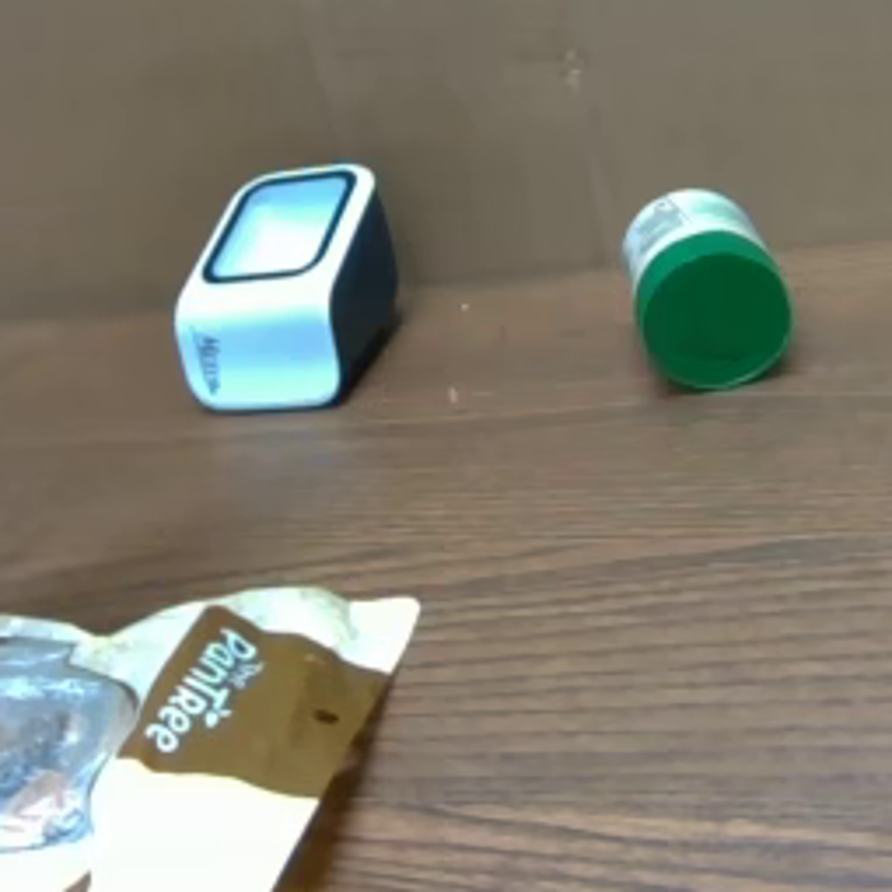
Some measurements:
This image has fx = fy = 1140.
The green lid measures 6.5 cm across.
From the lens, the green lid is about 48.4 cm away.
